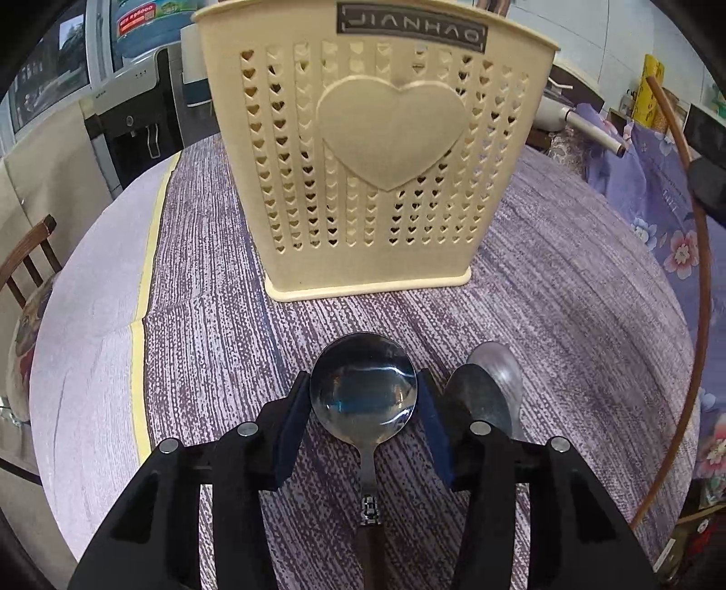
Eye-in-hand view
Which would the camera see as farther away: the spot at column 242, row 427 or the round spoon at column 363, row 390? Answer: The round spoon at column 363, row 390
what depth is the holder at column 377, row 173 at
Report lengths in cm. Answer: 10.3 centimeters
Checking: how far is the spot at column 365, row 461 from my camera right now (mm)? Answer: 105 millimeters
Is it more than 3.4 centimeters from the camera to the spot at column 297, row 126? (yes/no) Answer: Yes
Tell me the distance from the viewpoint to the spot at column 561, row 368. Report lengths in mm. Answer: 136 millimeters
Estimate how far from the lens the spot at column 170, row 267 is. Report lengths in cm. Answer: 17.4 centimeters
